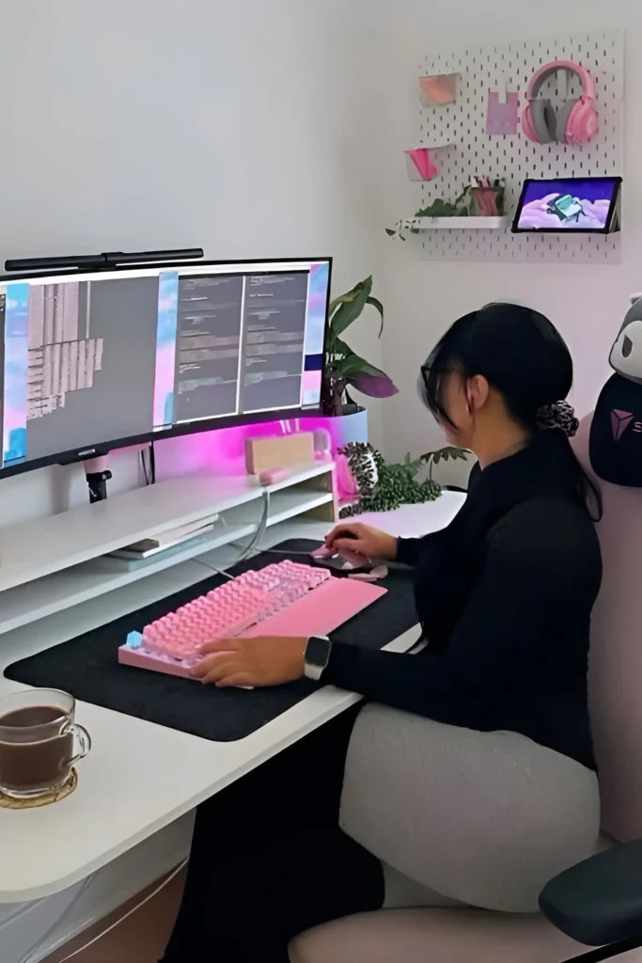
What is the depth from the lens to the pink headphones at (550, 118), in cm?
222.1
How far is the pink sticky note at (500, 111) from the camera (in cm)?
233.0
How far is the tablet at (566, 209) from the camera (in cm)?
224.8
